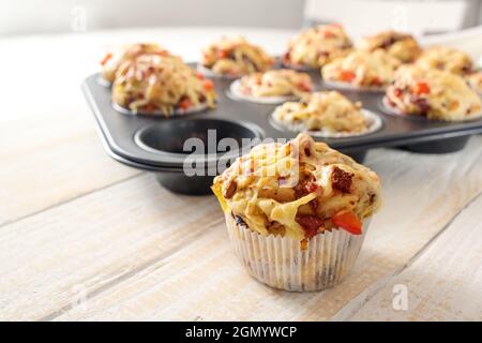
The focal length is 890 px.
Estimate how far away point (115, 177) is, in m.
0.54
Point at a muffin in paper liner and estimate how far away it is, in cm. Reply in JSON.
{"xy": [296, 256], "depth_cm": 40.1}
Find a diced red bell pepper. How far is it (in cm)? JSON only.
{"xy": [347, 222], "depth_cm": 39.3}
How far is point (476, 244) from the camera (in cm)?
45.2
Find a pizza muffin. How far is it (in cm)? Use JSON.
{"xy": [298, 211], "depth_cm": 39.5}
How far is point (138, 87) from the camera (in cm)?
57.9
